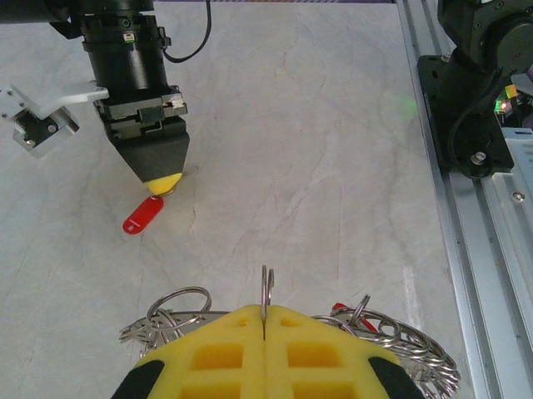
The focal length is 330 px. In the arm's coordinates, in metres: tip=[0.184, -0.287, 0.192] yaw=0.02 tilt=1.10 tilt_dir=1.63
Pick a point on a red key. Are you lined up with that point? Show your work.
Red key: pixel (139, 219)
Going straight down, the gripper lands at: (280, 395)
Offset right in the image ≈ -0.131 m
Offset up in the image ≈ 0.149 m
Image right, in the arm's axes = (cos(yaw), sin(yaw)) = (cos(0.02), sin(0.02)) = (1.000, 0.020)
Image up, in the arm's axes = (-sin(yaw), cos(yaw)) = (-0.020, 1.000)
Move = offset right × image right + offset up × image up = -0.131 × (1.000, 0.020) + 0.149 × (-0.020, 1.000) = (-0.134, 0.146) m
Target = tip + move = (0.184, -0.287) + (-0.134, 0.146) = (0.050, -0.141) m
Length of the move = √((-0.134)² + 0.146²) = 0.198 m
Lined up (within 0.02 m)? 0.198 ≥ 0.02, so no
